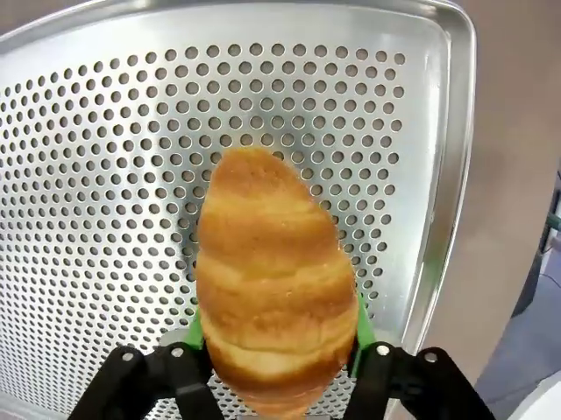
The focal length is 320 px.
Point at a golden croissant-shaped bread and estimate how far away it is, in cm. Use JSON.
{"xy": [279, 306], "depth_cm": 9.3}
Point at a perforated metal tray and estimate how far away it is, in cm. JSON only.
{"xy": [127, 96], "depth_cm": 11.0}
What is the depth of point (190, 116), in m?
0.116
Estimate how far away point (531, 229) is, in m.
0.145
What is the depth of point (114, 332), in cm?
15.6
